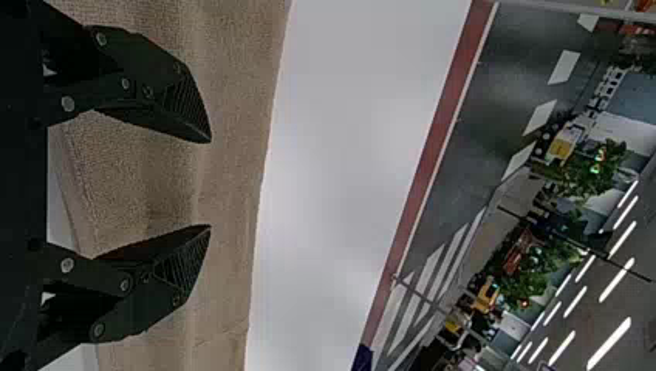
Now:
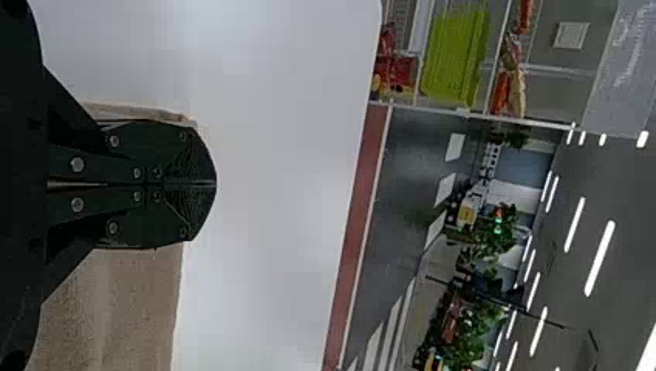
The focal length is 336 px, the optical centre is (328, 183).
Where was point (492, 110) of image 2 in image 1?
[639, 6]
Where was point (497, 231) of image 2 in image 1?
[594, 170]
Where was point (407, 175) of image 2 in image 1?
[499, 96]
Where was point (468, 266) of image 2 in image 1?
[547, 204]
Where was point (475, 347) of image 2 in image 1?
[537, 283]
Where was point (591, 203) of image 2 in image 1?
out of view
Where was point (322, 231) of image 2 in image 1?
[406, 122]
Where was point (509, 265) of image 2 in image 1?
[599, 209]
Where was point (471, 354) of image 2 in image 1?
[530, 289]
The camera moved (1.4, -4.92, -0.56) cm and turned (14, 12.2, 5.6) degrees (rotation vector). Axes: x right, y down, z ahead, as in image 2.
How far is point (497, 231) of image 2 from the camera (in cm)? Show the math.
Match in image 1: (594, 170)
Lens distortion: small
Corrected for the turn = (594, 170) rotated by (-14, -12.2, -5.6) degrees = (497, 230)
Shift in y = 230 - 231 = -1 px, too small to triangulate
Depth ≈ 864.3 cm
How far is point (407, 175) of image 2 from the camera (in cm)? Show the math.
Match in image 1: (499, 96)
Lens distortion: small
Corrected for the turn = (499, 96) rotated by (-14, -12.2, -5.6) degrees = (408, 172)
Shift in y = 172 - 175 = -3 px, too small to triangulate
Depth ≈ 430.8 cm
